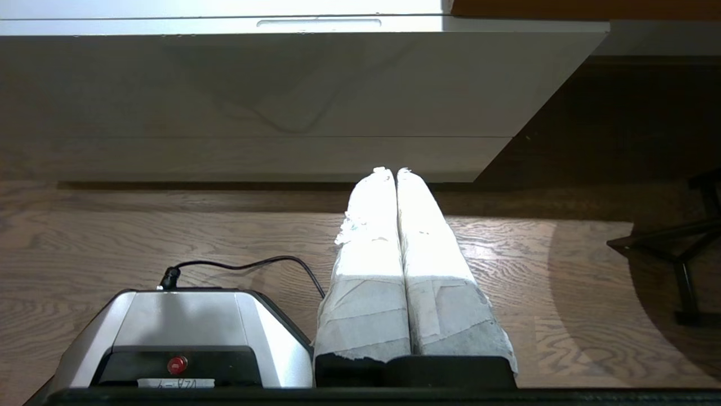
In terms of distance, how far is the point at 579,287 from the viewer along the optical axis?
2.865 feet

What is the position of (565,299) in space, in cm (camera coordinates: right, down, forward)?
(48.2, 22.7, 86.6)

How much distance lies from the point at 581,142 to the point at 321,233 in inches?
28.46

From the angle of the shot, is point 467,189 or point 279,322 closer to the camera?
point 279,322

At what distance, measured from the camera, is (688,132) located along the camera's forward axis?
3.161 ft

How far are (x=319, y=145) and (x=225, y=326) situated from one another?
355mm

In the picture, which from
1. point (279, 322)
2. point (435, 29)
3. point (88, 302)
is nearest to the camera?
point (435, 29)

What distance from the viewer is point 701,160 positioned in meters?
0.947

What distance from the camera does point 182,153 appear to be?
26.21 inches

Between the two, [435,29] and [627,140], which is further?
[627,140]

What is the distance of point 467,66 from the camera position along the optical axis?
402mm

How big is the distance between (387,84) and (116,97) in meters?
0.356

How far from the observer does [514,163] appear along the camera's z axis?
0.941 meters

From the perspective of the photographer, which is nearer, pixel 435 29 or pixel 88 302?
pixel 435 29

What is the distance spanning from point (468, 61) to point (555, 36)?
3.34 inches

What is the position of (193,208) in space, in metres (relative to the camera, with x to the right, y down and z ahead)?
(-0.448, 0.010, 0.937)

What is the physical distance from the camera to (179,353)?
616mm

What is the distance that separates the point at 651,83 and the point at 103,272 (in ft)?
5.099

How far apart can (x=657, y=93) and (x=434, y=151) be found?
0.790 m

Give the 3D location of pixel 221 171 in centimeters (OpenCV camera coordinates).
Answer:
(-31.1, -7.2, 77.7)

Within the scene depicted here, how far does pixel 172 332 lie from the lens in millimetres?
634

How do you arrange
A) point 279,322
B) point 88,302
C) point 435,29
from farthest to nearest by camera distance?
point 88,302 > point 279,322 > point 435,29

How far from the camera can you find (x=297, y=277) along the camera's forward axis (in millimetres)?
892
